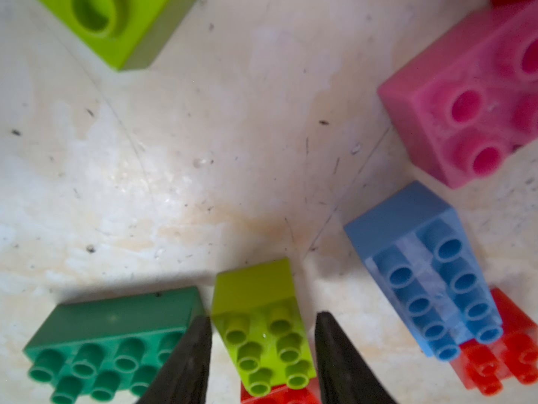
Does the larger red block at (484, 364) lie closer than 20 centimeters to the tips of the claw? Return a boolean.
true
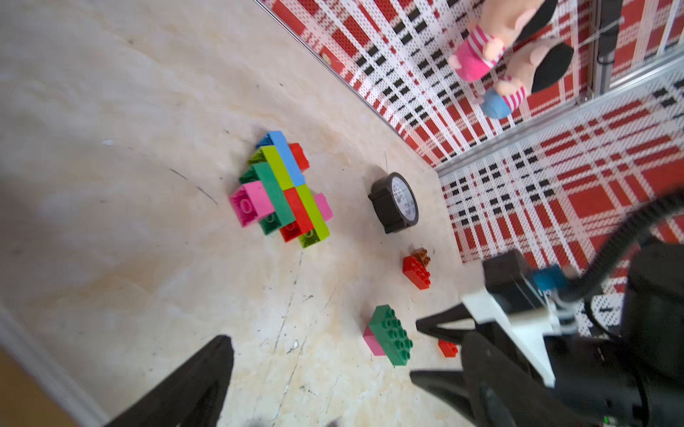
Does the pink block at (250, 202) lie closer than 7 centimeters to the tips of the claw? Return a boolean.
false
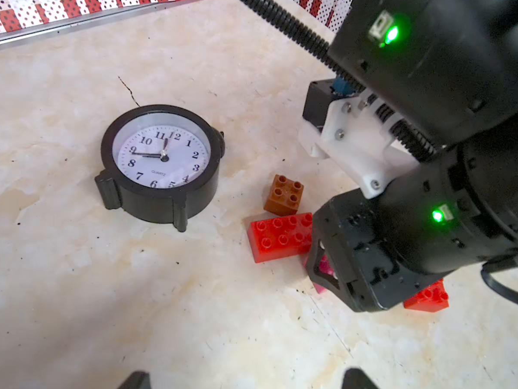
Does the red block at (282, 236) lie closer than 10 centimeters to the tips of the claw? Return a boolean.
false
